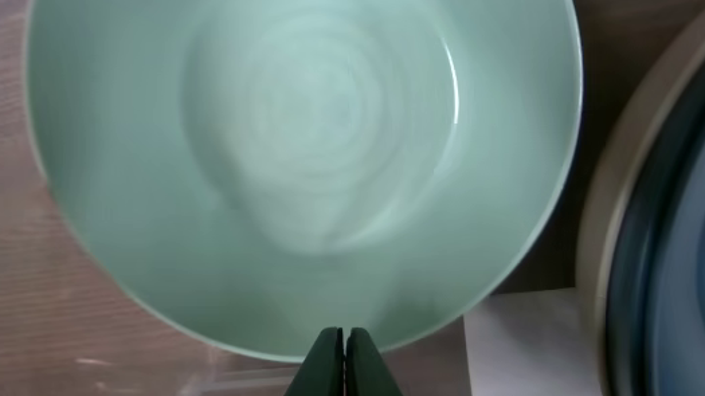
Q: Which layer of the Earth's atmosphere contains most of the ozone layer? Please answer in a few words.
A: The stratosphere
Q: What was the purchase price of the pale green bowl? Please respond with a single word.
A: Unknown
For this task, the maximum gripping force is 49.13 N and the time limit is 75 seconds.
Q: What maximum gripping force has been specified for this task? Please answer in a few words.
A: 49.13 N
Q: point (677, 298) further than 20 centimetres from cam
Answer yes or no.
A: no
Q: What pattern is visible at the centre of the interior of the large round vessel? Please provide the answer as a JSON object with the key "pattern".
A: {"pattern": "concentric rings"}
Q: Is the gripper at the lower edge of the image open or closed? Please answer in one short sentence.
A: The gripper is closed.
Q: Between point (153, 301) and the pale green bowl at (308, 126), which is nearer the lens? Tell me briefly.
A: Point (153, 301) is closest.
